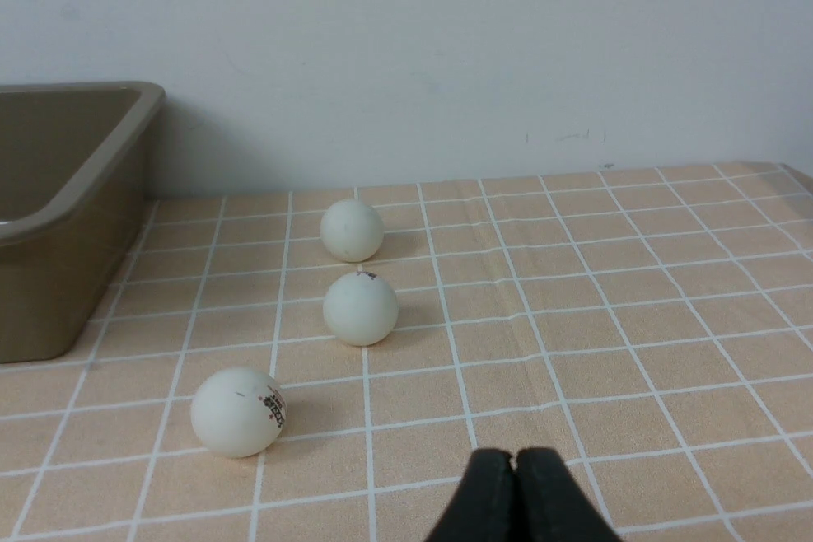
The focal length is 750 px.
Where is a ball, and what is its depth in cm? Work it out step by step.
Position in the image: (237, 402)
Edges: (238, 367), (238, 457)
Size in pixels = 457 - 367 = 90 px
Physical size ≈ 3.8 cm
Depth = focal length * physical size / size in pixels = 750 * 3.8 / 90 = 31.7 cm
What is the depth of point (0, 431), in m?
0.352
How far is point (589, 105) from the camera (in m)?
0.571
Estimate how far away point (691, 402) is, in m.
0.367
